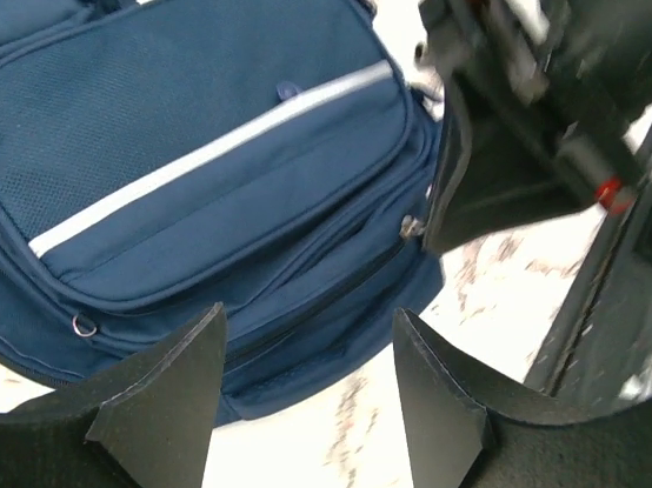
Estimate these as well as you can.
camera to the point at (x=190, y=49) distance pls -> 264mm
How far back from the lens is the point at (x=358, y=307)? -> 244mm
what is distance of the point at (x=526, y=392) to the camera -> 81mm
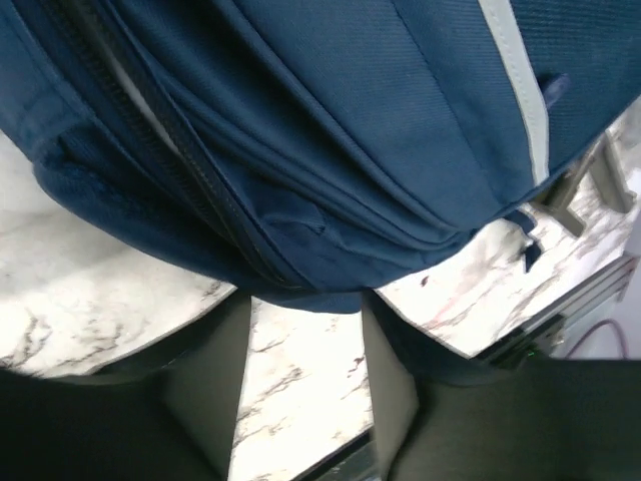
camera to the point at (x=480, y=79) distance pls -> 123mm
How far back from the lens is the point at (x=531, y=342)? -> 493mm
what is distance of the point at (x=256, y=385) to the camera -> 245mm
